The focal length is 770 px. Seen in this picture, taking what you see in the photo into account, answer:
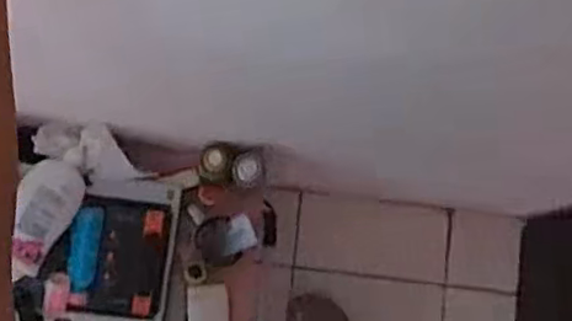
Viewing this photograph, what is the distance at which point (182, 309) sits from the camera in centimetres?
128.1

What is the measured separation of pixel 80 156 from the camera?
3.819 ft

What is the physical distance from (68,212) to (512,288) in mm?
964

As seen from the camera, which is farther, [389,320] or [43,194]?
[389,320]

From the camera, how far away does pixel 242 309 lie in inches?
52.89

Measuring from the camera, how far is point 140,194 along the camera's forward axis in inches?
47.77

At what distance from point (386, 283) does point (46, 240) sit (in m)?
0.763

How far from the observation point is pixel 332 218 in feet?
5.250

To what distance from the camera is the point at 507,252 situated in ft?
5.491

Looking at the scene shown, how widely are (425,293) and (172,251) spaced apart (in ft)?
2.058

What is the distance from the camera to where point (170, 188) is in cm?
124.6

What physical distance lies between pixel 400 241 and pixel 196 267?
0.530 metres

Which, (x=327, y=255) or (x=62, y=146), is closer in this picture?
(x=62, y=146)

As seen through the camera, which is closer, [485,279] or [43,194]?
[43,194]

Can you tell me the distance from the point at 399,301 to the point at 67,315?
72.3 centimetres

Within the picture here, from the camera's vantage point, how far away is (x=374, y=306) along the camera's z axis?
161.3 centimetres

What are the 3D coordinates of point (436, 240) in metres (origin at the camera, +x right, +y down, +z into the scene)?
(0.311, 0.167, 1.649)

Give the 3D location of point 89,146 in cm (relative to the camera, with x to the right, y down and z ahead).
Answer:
(-30.2, -2.0, 116.4)

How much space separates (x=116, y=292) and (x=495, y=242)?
84.5 cm

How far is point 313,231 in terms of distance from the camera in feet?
5.236

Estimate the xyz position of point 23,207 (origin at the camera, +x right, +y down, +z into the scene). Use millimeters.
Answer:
(-384, 69, 1107)
